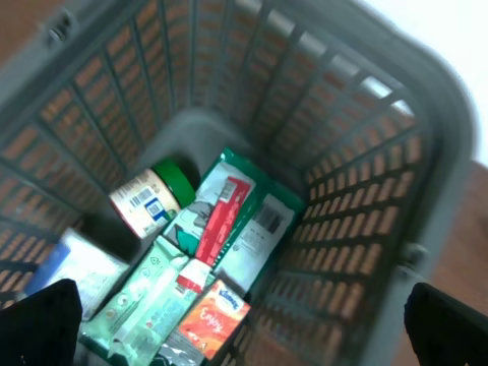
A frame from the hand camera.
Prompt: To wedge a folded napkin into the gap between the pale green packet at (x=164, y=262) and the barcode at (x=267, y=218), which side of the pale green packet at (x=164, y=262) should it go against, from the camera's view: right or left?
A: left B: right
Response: B

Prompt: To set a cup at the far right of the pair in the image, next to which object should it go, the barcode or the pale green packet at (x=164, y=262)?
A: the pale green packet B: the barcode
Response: B

